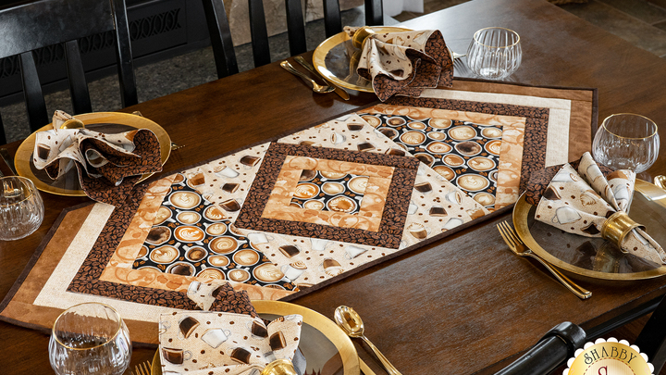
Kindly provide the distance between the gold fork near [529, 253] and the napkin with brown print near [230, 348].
1.6 ft
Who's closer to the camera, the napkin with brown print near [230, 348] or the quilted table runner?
the napkin with brown print
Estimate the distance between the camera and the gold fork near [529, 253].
5.7 ft
